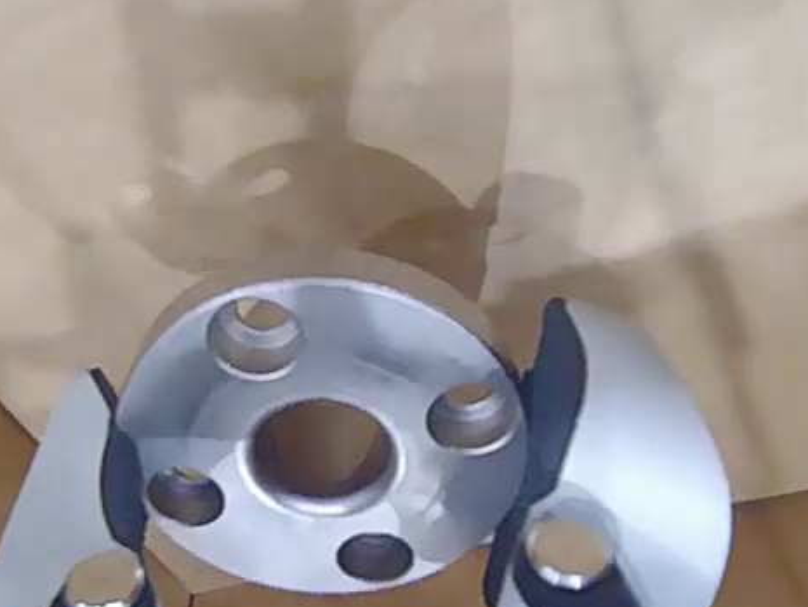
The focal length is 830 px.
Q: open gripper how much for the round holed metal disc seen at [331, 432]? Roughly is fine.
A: 51 millimetres.
